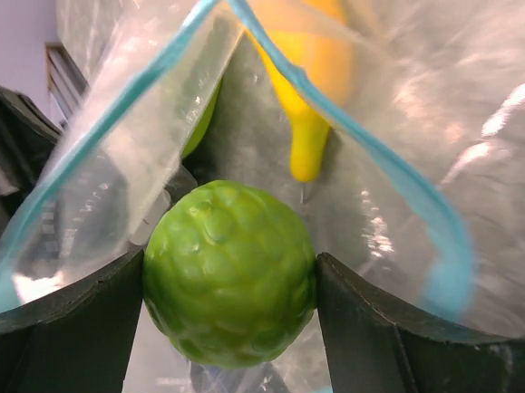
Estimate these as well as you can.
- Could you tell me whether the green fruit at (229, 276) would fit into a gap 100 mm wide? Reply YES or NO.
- YES
